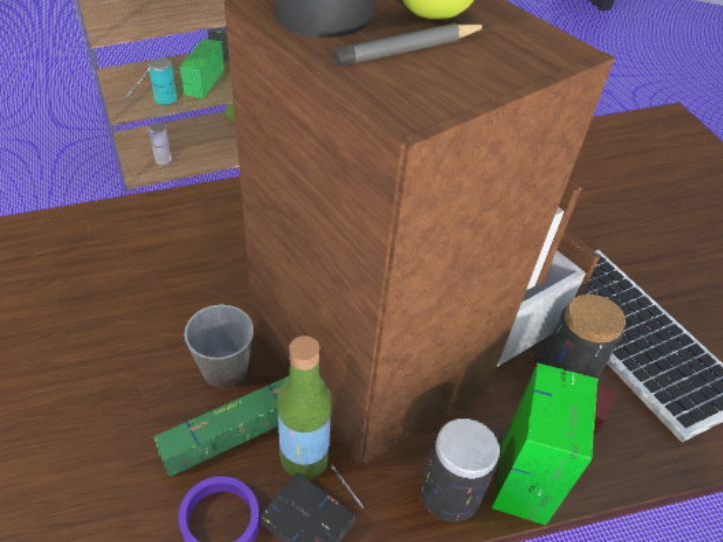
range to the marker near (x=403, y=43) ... 55.6 cm
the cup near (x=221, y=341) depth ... 91.8 cm
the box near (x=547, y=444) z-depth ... 68.7 cm
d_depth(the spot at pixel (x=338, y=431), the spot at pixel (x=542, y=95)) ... 30.2 cm
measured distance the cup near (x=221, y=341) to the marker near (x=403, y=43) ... 51.2 cm
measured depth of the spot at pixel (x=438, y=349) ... 73.9 cm
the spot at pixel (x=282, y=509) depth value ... 75.6 cm
